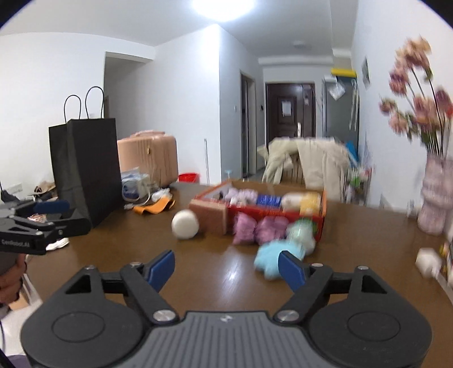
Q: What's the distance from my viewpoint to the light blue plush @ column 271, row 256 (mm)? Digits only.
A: 359
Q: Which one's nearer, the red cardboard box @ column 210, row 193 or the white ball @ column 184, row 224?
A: white ball
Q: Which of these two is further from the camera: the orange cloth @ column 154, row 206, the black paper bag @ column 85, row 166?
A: orange cloth
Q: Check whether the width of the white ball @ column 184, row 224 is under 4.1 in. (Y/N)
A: Y
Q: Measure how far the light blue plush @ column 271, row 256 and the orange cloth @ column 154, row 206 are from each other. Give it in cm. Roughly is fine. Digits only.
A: 46
